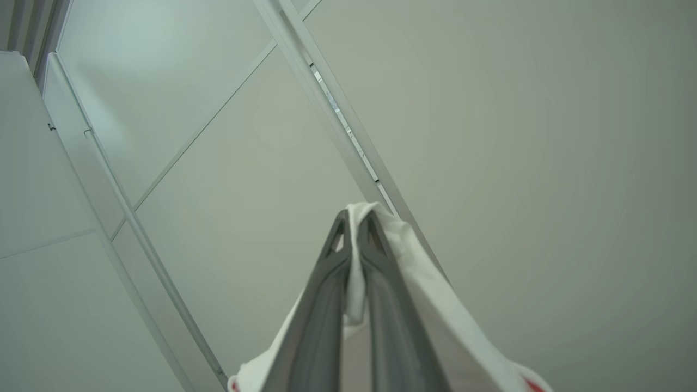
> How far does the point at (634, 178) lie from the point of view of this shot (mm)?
426 mm
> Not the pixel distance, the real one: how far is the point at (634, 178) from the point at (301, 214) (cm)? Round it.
62 cm
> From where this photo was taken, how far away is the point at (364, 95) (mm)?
581 mm
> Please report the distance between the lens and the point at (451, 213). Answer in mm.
573 mm
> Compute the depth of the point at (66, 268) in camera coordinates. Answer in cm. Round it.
81 cm
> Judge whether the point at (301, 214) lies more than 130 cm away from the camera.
No
